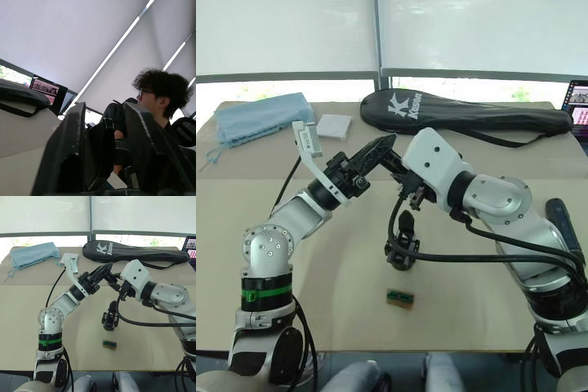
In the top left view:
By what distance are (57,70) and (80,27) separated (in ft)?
1.125

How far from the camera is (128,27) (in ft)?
4.679

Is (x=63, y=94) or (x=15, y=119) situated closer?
(x=15, y=119)

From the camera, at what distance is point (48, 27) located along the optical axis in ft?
3.021

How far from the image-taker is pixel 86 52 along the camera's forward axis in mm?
1280

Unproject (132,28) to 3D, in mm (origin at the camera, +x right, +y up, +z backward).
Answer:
(306, 609, -1420)

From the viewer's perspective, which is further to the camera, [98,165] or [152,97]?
[152,97]

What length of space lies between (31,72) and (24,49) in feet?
0.521

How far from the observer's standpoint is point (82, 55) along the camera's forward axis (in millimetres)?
1258

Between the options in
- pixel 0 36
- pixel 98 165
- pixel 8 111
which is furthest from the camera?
pixel 0 36

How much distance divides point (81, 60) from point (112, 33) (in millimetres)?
356

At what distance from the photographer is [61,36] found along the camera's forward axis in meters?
1.026

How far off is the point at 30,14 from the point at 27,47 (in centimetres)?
17.8

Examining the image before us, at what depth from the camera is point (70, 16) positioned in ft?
3.206

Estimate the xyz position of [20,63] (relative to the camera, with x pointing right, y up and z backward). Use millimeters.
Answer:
(-438, 197, -890)

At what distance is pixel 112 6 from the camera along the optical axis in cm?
115.7

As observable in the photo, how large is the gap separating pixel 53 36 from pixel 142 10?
86.7cm

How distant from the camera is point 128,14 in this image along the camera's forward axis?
1333 mm

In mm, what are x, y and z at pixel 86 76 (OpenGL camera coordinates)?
(-106, 198, -1462)

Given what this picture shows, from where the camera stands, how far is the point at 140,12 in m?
1.390

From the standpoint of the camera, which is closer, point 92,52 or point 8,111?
point 8,111

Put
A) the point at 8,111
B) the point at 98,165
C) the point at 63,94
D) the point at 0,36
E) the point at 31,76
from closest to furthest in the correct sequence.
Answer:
1. the point at 98,165
2. the point at 8,111
3. the point at 0,36
4. the point at 31,76
5. the point at 63,94

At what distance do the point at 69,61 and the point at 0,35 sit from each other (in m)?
0.535
